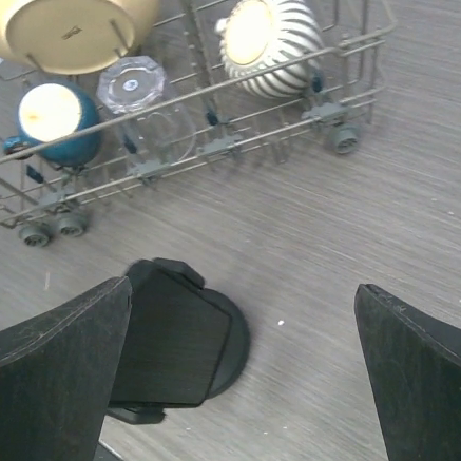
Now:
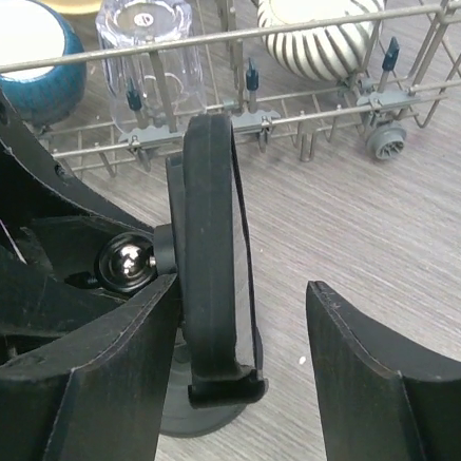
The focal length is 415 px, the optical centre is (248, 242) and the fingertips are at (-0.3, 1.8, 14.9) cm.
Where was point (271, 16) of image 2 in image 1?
[229, 60]
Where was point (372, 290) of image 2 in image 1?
[336, 264]
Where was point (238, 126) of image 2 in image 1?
[210, 151]
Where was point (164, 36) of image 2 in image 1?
[145, 96]
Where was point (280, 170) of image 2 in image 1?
[261, 173]
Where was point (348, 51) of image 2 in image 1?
[291, 78]
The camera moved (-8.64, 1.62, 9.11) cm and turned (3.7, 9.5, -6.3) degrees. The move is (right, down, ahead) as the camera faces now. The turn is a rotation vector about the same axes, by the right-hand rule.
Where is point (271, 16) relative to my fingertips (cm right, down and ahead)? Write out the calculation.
In image 1: (229, 60)
Lens distortion: small
Corrected for the turn = (229, 60) rotated by (-3.7, -9.5, 6.3) degrees = (179, 84)
Disparity in x = 179 - 271 = -92 px
Pixels from centre = 179 - 248 = -69 px
Depth = (focal length · move right - pixels from centre · move ahead) / disparity = (415 · (-8.64) - (-69) · 9.11) / (-92) = (-3585.6 - (-628.59)) / (-92) = -2957.01 / (-92) = 32.1 cm
Right of the camera ≈ 1.8 cm
Down from the camera ≈ -17.6 cm
Offset = (right, down, depth) - fingertips = (1.8, -17.6, 32.1) - (-0.3, 1.8, 14.9) = (2.1, -19.4, 17.2) cm
Between the fingers? no
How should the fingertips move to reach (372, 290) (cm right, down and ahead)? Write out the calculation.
In image 1: (336, 264)
Lens distortion: small
Corrected for the turn = (336, 264) rotated by (-3.7, -9.5, 6.3) degrees = (262, 296)
Disparity in x = 262 - 372 = -110 px
Pixels from centre = 262 - 248 = 14 px
Depth = (focal length · move right - pixels from centre · move ahead) / disparity = (415 · (-8.64) - 14 · 9.11) / (-110) = (-3585.6 - 127.54) / (-110) = -3713.14 / (-110) = 33.8 cm
Right of the camera = (x - centre x) · depth / focal length = (372 - 248) · 33.8 / 415 = 10.1 cm
Down from the camera = (y - centre y) · depth / focal length = (290 - 242) · 33.8 / 415 = 3.9 cm
Offset = (right, down, depth) - fingertips = (10.1, 3.9, 33.8) - (-0.3, 1.8, 14.9) = (10.4, 2.1, 18.9) cm
Between the fingers? no
